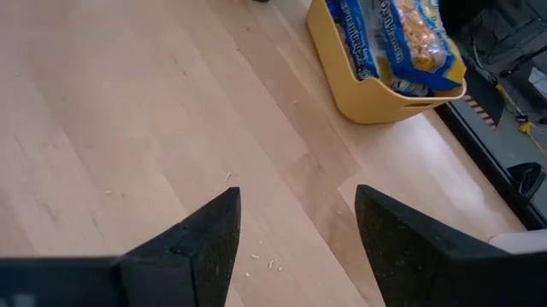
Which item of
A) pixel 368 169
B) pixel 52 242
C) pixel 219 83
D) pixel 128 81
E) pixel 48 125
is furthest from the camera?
pixel 368 169

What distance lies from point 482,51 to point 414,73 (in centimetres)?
320.4

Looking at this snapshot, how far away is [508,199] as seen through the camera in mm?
401

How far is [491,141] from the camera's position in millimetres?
419

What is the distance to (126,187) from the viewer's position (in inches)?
8.69

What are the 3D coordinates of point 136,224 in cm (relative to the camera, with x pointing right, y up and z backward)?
(-10.6, -5.5, -21.3)

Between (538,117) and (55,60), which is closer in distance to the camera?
(55,60)

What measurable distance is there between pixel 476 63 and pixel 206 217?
3.248 metres

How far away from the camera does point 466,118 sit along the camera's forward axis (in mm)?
418

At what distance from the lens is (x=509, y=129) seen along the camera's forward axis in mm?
2296

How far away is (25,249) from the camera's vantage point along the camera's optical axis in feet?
0.601

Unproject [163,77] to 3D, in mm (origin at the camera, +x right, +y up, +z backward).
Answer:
(-107, 75, -270)

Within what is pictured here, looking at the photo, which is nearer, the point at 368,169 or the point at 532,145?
the point at 368,169

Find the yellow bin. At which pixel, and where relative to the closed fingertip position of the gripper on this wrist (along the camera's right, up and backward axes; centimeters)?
(367, 85), offset (8.6, 8.7, -16.9)

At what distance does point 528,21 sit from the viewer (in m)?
2.465

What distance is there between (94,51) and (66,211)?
0.147 metres

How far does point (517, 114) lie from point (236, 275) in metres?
3.190

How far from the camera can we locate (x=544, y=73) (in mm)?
2553
